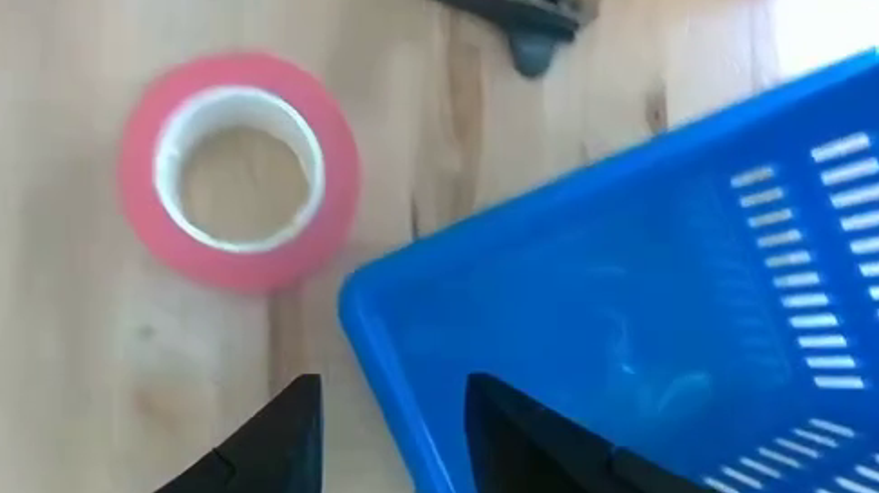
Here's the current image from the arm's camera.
[request] Laying a cloth over one half of the frame, left or right, which half leaves the pink tape roll uncovered?
[reply] Right.
[request] Hooking the pink tape roll and towing it rightward across the picture would take it which way, toward the centre or away from the centre?
[reply] Toward the centre.
